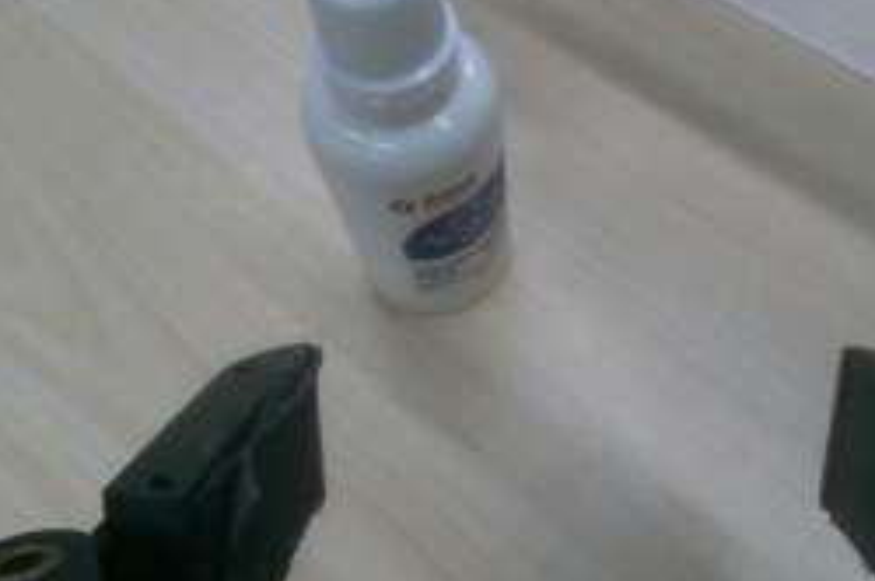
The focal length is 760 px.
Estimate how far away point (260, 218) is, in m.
0.163
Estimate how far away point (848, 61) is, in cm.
17.2
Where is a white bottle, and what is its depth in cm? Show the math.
Location: (404, 103)
Endpoints: (306, 115), (498, 115)
Span in pixels = 498 - 306 = 192 px
True span ≈ 2.8 cm
Depth = focal length · true span / span in pixels = 760 · 2.8 / 192 = 11.1 cm
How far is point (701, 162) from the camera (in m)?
0.164
